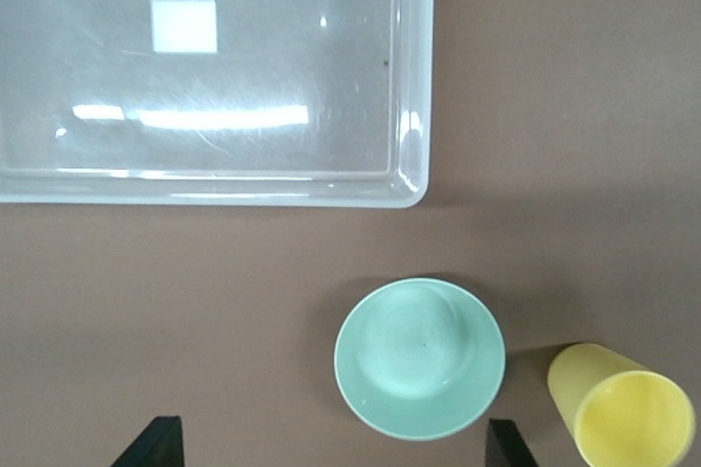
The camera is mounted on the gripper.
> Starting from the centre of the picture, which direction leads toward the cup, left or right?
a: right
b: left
a
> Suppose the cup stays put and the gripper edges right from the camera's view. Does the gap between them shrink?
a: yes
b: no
a
